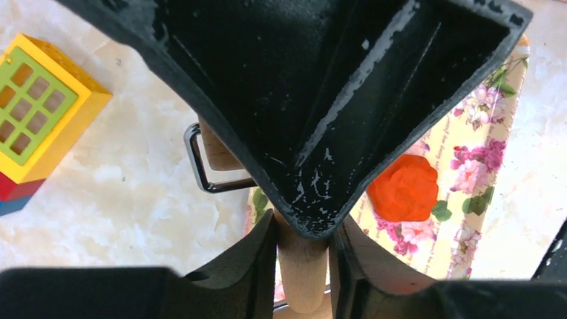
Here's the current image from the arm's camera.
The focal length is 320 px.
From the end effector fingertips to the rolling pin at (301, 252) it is 0.020 meters.
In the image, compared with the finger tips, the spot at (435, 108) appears higher.
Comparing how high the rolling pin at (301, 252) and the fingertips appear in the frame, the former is lower.
